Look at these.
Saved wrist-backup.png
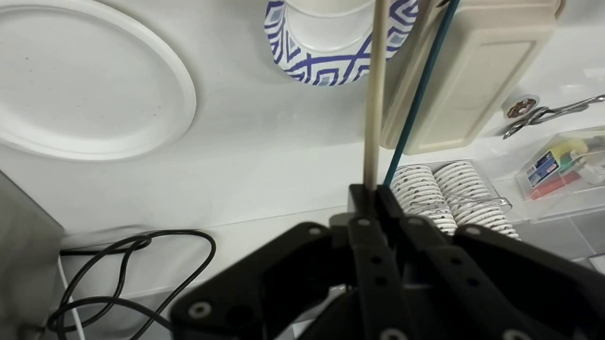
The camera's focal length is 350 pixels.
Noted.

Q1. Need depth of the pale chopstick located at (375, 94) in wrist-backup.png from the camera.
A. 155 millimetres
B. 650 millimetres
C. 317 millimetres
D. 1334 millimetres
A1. A. 155 millimetres

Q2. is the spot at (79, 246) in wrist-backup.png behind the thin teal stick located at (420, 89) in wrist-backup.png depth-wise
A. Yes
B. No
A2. A. Yes

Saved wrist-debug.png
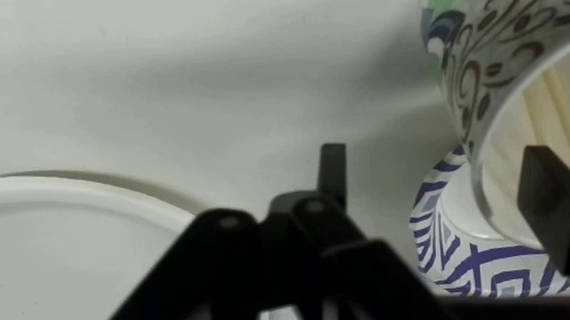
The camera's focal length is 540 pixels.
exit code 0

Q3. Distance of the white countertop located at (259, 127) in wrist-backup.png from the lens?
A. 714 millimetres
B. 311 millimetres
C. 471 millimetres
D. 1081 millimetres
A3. C. 471 millimetres

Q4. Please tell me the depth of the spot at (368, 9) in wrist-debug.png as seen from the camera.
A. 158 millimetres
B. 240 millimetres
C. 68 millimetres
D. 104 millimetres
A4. B. 240 millimetres

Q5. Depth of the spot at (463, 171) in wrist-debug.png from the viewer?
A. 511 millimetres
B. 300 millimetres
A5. B. 300 millimetres

